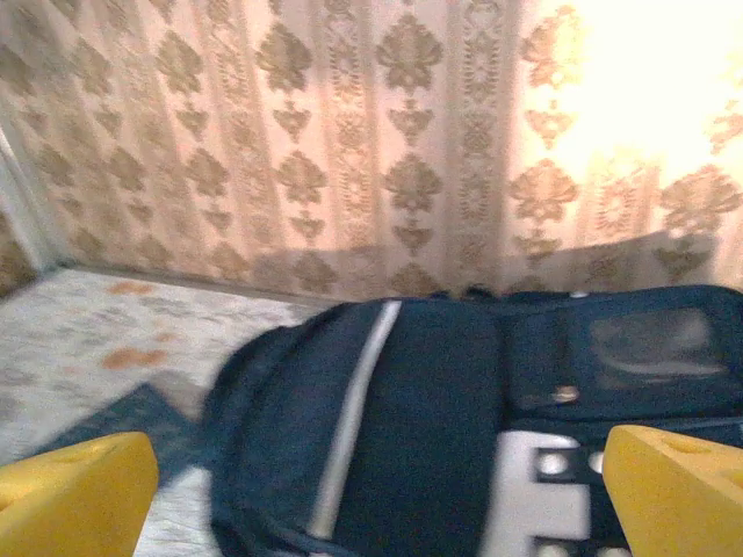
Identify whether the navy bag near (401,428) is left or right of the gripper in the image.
Right.
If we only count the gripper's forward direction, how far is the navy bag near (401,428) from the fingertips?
181 mm.
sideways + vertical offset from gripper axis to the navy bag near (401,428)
19 mm to the right, 165 mm down.
